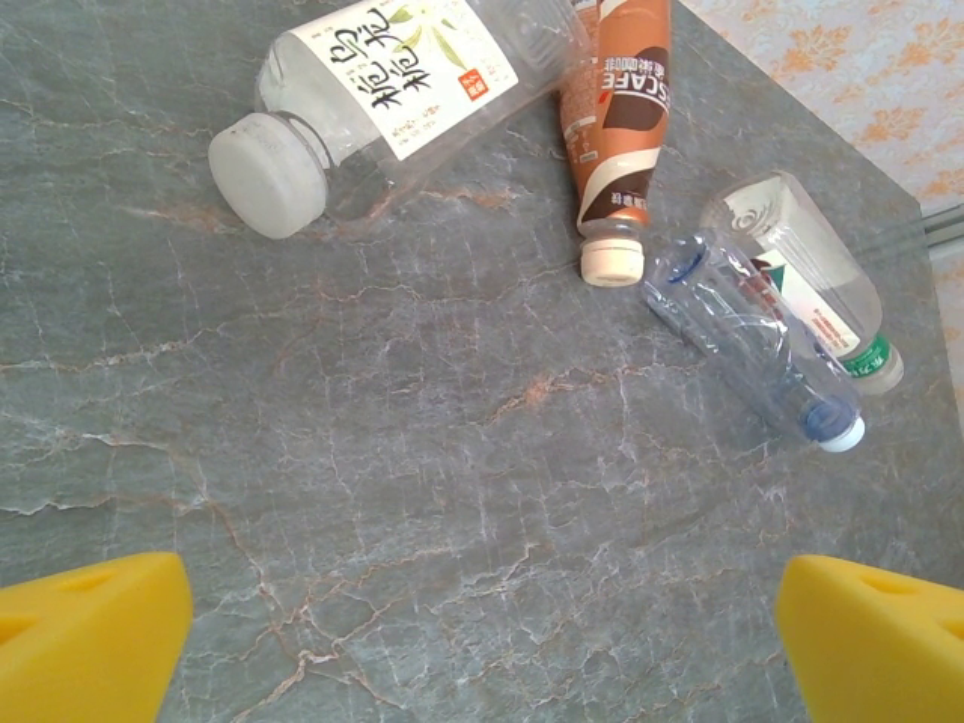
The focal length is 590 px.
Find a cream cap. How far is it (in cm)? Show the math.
Position in the image: (613, 262)
Edge pixels: (582, 262), (643, 262)
Apparent size = 643 - 582 = 61 px
True size: about 3.2 cm
Depth = focal length * true size / apparent size = 590 * 3.2 / 61 = 31.0 cm
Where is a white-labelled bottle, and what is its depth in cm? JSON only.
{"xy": [791, 241], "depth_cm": 34.0}
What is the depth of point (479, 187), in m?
0.297
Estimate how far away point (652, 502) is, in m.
0.320
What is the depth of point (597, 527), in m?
0.293
